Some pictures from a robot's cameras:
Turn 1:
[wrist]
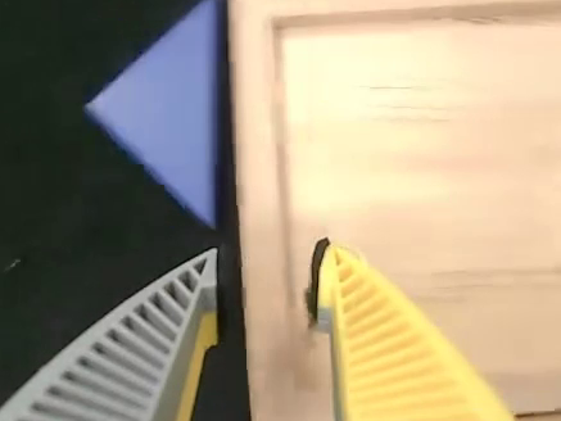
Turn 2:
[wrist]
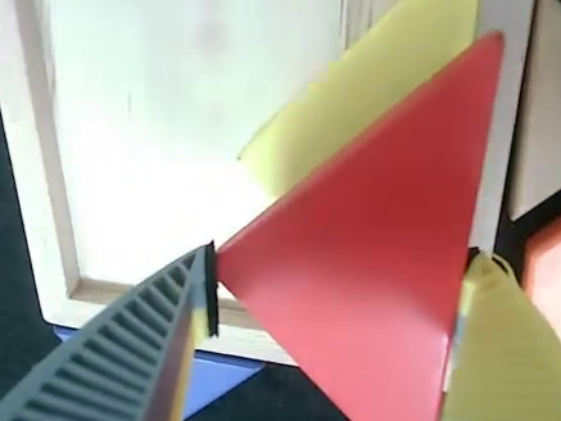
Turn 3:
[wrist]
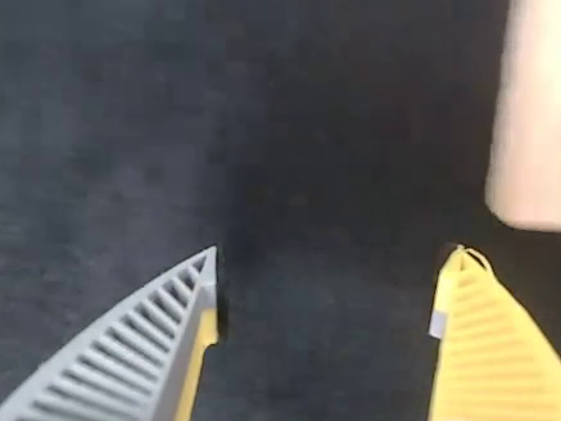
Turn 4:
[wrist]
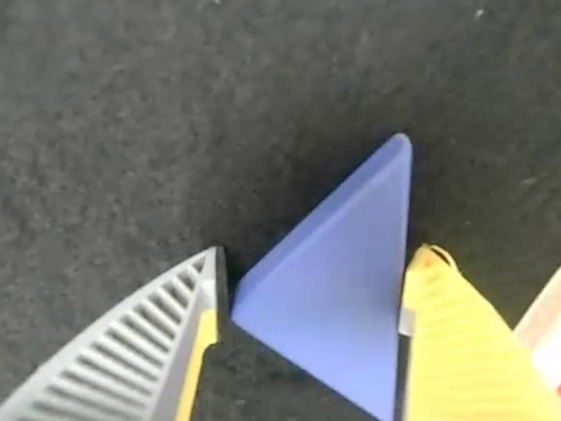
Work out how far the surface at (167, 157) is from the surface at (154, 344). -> That's roughly 3.1 centimeters.
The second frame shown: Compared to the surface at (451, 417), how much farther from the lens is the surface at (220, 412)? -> It's 10.1 centimeters farther away.
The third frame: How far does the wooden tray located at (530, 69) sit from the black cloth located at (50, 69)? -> It's about 9.0 centimeters.
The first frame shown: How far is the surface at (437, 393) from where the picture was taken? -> Its depth is about 9.0 centimeters.
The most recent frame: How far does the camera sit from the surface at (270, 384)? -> Depth: 12.1 centimeters.
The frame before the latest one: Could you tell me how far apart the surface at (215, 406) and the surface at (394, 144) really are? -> About 7.7 centimeters apart.
